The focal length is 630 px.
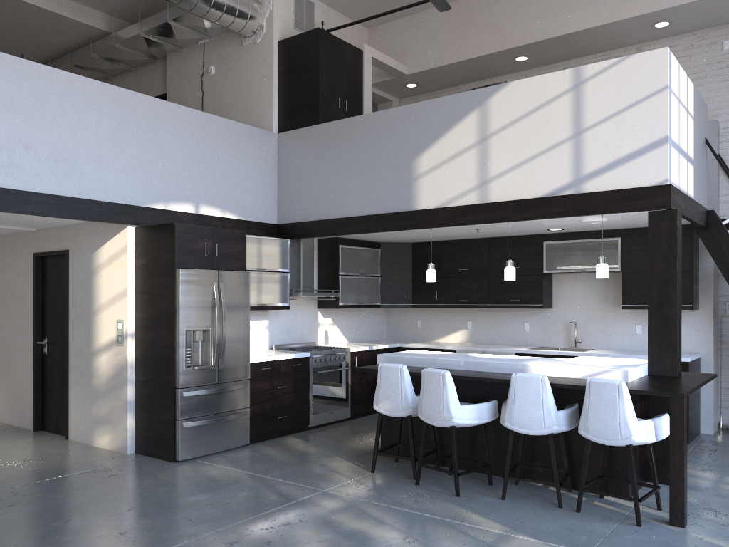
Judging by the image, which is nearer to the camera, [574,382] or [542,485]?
[574,382]

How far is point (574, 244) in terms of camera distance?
7.48m

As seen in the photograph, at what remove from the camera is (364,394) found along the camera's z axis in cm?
794

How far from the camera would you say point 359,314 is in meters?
8.97

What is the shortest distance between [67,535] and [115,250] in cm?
300

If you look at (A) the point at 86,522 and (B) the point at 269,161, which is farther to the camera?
(B) the point at 269,161

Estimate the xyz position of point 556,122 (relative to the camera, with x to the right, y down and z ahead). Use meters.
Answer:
(1.70, -1.43, 5.61)

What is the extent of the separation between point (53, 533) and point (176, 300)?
227 cm

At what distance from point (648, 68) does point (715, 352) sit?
11.6 feet

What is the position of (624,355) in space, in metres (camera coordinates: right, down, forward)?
(2.80, 0.77, 6.79)

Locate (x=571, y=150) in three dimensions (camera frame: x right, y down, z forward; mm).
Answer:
(1809, -1160, 5523)

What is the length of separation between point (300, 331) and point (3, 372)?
3.57 m

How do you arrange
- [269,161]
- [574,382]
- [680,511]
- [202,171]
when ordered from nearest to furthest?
1. [680,511]
2. [574,382]
3. [202,171]
4. [269,161]

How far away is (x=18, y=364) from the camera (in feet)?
24.2

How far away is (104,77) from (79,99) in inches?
185

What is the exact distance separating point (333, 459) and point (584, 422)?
7.93 feet

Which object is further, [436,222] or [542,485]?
[436,222]

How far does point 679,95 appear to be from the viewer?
17.8 feet

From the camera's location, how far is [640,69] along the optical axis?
5.19 metres

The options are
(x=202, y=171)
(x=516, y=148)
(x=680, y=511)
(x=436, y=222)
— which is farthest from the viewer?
(x=202, y=171)

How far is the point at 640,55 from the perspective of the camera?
5.19 meters

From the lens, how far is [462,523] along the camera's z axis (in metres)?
4.14

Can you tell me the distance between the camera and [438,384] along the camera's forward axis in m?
4.82
